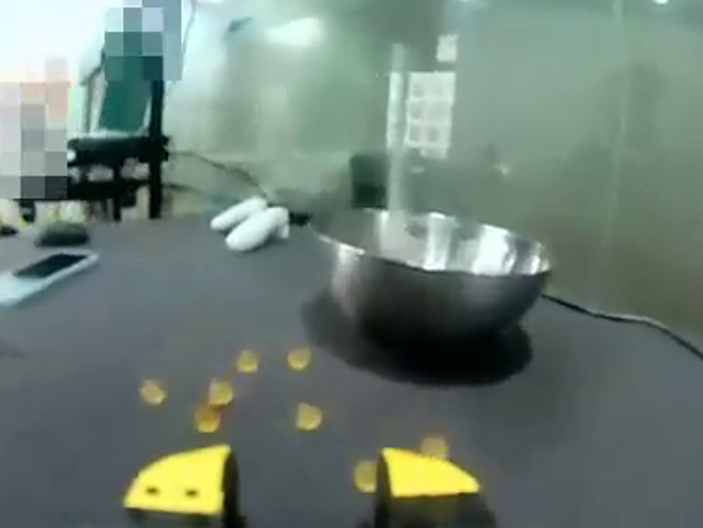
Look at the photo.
distance camera the stainless steel bowl at (434, 276)

22.6 cm

depth from camera for the surface at (60, 397)

18.8 cm

Please identify which of the surface at (240, 107) and the phone at (32, 268) is nearest the camera.

the phone at (32, 268)

Distance of the surface at (502, 154) from camera < 100 cm?

yes

depth of the surface at (53, 341)

24.5 cm

